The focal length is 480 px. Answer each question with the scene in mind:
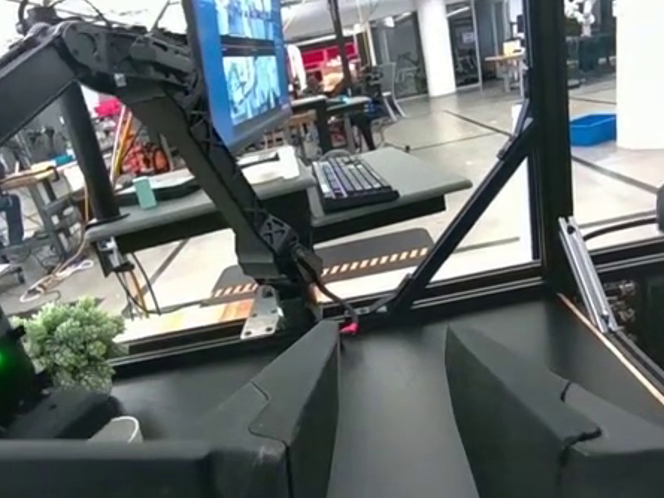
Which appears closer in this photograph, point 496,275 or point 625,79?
point 496,275

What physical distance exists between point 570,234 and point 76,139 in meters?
0.824

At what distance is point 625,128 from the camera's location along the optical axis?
144.73 inches

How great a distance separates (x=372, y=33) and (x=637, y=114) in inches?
97.49

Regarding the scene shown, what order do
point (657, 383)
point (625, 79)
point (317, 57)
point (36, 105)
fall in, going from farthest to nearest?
point (317, 57) > point (625, 79) > point (657, 383) > point (36, 105)

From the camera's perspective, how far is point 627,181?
127.69 inches

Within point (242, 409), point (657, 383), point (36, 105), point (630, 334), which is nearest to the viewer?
point (242, 409)

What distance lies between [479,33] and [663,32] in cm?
177.7

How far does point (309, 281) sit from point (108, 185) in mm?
503

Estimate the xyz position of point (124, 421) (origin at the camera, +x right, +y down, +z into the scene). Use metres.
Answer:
(-0.188, 0.157, 0.441)

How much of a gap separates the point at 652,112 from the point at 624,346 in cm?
390.3

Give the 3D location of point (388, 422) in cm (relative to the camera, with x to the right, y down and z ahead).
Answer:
(5.7, 17.3, 47.5)

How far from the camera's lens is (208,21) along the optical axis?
67.8 cm

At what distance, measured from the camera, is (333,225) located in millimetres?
978

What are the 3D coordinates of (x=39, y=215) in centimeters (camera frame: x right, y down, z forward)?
(-233.8, -26.7, 393.8)

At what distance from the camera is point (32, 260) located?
13.065 ft

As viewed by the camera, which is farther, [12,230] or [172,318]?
[12,230]

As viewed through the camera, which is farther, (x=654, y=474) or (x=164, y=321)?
(x=164, y=321)

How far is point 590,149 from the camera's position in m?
4.110

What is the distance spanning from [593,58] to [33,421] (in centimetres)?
576.2

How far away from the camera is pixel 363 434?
18.50 inches

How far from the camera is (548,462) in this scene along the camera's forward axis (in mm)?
62

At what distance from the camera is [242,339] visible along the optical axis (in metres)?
0.671
